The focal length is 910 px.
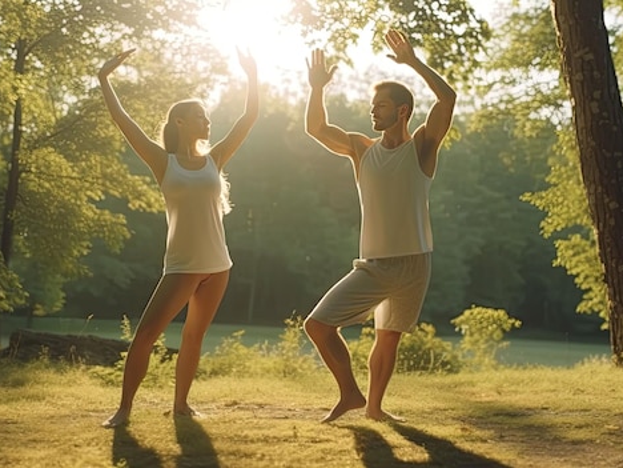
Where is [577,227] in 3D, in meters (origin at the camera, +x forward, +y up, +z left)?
(51.85, 0.38, -15.03)

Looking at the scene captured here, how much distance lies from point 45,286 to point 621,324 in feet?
84.1

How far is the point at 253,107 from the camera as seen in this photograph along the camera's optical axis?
623 centimetres

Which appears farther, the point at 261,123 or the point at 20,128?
the point at 261,123

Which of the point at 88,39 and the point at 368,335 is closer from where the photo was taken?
the point at 368,335

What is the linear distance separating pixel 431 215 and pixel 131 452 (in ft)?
163

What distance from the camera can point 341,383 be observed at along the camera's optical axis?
5.73 metres

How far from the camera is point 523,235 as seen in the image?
2330 inches

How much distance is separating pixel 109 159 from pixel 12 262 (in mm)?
17231

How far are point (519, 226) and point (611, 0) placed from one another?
4064cm

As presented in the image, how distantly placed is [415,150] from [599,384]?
4.45 meters

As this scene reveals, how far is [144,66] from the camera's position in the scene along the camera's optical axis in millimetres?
20823

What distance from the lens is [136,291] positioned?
51.7 metres

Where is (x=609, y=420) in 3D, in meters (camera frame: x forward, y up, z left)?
(6.53, -1.33, -2.12)

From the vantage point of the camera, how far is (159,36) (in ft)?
68.2

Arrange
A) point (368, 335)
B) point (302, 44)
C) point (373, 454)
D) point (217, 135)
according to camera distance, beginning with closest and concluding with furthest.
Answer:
point (373, 454) → point (302, 44) → point (368, 335) → point (217, 135)

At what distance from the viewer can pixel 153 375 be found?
31.4ft

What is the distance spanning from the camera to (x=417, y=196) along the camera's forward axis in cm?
562

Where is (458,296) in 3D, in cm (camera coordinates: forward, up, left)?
(5464, -375, -880)

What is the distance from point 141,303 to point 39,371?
40081 mm

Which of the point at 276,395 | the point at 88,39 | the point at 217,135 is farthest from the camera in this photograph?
the point at 217,135

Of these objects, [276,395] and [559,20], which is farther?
[559,20]

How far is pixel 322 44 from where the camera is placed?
42.1ft
